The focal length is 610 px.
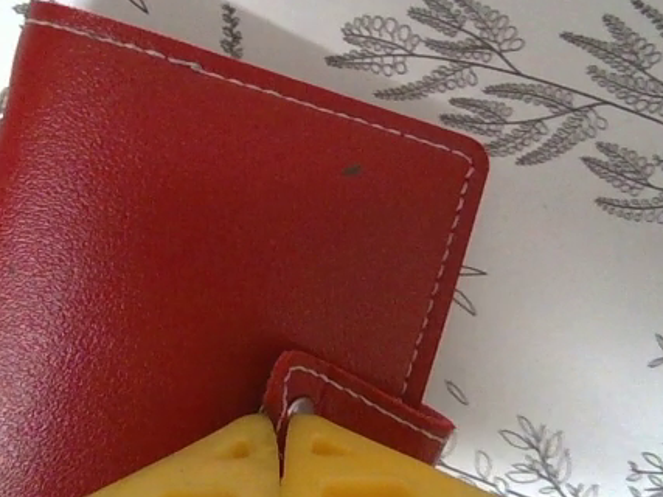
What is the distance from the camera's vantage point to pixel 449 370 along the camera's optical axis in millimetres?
114

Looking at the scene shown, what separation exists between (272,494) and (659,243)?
86 millimetres

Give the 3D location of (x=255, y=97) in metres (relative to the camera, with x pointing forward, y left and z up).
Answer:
(0.092, 0.012, 0.023)

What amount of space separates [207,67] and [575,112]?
0.065 m

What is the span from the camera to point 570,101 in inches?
4.34

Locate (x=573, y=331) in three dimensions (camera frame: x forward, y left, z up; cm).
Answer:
(11.6, -4.4, -1.5)

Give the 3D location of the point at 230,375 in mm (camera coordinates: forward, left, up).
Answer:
(95, 16, -20)

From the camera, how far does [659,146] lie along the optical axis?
114 millimetres

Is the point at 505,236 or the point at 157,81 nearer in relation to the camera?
the point at 157,81

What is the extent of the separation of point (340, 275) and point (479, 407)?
0.040 meters

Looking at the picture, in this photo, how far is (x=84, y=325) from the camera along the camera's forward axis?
0.091 m

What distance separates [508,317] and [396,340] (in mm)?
26

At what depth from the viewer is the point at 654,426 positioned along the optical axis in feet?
0.397

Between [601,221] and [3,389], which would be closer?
[3,389]

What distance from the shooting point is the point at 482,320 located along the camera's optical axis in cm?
11.4

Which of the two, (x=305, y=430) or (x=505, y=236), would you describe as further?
(x=505, y=236)

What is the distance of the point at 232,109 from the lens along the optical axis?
0.091m

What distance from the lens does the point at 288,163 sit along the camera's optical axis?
9.4 centimetres

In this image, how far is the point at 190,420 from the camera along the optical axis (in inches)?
3.73

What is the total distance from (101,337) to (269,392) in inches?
1.07
